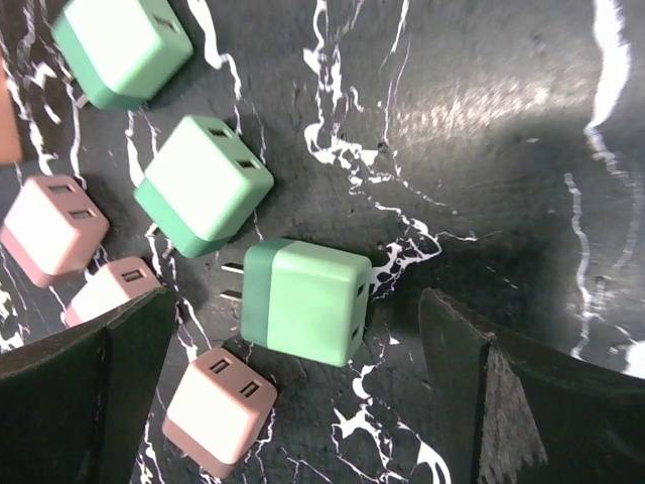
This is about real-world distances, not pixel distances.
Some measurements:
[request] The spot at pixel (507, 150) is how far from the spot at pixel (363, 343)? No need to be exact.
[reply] 9 cm.
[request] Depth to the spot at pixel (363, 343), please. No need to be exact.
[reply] 18 cm.
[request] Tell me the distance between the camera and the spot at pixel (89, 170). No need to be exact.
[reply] 23 cm.
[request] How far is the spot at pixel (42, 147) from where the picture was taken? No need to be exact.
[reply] 24 cm.
